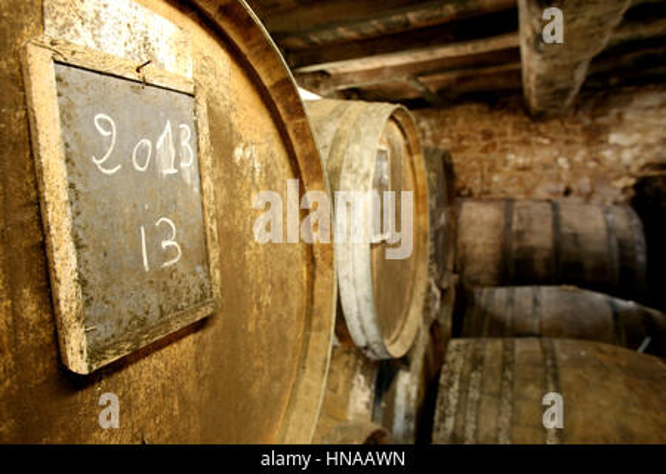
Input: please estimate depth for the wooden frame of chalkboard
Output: 16.7 in.
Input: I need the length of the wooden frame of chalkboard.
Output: 11.9 in.
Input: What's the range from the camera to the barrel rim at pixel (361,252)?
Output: 34.9 in.
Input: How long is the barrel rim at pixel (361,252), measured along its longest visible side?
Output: 21.7 in.
